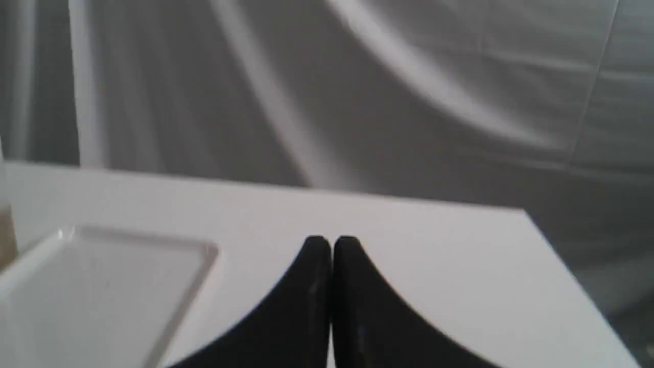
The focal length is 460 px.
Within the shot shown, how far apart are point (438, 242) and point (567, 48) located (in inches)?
15.37

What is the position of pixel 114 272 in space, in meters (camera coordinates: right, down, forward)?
(-0.212, 0.098, 0.456)

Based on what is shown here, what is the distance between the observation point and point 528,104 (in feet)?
2.432

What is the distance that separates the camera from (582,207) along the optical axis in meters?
0.793

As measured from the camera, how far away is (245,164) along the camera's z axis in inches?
31.89

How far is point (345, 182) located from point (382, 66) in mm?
205

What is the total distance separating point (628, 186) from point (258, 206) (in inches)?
24.42

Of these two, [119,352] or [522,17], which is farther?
[522,17]

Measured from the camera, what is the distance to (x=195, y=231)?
0.543 meters

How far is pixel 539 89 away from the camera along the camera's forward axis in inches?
28.87

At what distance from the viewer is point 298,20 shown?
2.417ft

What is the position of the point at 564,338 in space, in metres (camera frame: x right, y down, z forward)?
(0.220, 0.154, 0.428)

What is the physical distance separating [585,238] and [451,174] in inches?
10.67

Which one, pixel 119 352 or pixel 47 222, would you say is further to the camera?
pixel 47 222

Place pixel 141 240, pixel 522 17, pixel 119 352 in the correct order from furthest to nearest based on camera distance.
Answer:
1. pixel 522 17
2. pixel 141 240
3. pixel 119 352

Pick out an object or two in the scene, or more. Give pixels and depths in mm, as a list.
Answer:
- tray (197,250): 505 mm

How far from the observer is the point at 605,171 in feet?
2.519

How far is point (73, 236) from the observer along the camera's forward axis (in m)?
0.506
